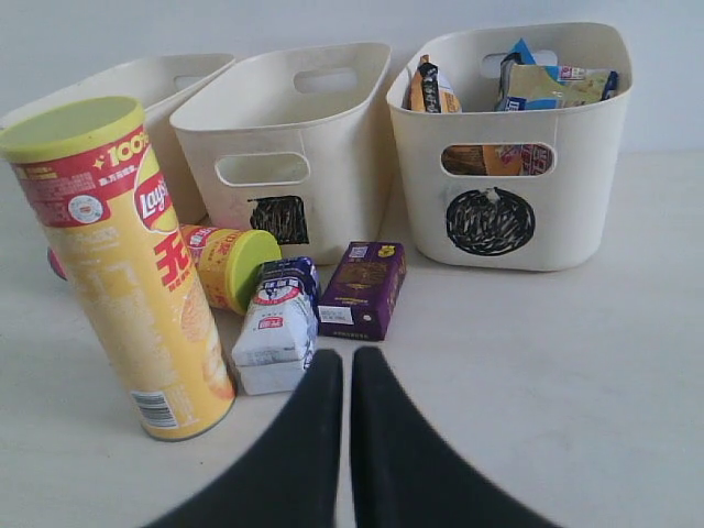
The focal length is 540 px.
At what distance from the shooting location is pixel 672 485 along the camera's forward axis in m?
0.285

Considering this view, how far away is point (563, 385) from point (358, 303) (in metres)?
0.148

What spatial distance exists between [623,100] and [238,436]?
1.102ft

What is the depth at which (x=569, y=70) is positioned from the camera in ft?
1.481

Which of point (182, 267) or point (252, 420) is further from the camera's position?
point (252, 420)

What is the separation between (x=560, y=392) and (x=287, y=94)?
45.6 cm

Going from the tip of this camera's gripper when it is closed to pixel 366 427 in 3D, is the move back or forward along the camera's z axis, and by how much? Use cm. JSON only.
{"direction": "back", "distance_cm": 3.6}

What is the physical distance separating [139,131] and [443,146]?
0.214 metres

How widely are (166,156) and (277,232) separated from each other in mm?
142

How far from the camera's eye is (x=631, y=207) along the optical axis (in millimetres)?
514

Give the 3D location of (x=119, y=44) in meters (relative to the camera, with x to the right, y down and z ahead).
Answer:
(-0.298, -0.253, 0.706)

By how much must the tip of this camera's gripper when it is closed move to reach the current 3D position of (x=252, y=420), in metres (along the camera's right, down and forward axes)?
(-0.065, 0.089, 0.244)

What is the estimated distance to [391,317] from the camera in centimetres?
42.1

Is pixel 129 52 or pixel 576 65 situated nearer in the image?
pixel 576 65

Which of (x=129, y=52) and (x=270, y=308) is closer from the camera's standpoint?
(x=270, y=308)

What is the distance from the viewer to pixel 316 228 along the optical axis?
0.472 m

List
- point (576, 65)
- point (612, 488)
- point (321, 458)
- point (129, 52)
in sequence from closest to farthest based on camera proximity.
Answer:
point (321, 458) → point (612, 488) → point (576, 65) → point (129, 52)

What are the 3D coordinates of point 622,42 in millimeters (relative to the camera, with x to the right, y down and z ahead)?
(228, -166, 458)

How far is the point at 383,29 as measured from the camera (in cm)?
60.0

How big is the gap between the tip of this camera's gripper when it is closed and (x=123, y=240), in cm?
20.1

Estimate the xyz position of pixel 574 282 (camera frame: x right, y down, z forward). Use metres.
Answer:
(0.179, 0.033, 0.434)

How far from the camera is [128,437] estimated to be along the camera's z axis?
36.8 centimetres

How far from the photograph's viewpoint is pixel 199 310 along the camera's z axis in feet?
1.100

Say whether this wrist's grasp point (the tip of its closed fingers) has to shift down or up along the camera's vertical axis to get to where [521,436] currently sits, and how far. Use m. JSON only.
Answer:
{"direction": "down", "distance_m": 0.084}

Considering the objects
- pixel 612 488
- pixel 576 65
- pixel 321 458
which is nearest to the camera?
pixel 321 458

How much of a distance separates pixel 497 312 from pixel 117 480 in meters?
0.284

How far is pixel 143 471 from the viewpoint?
34.3 cm
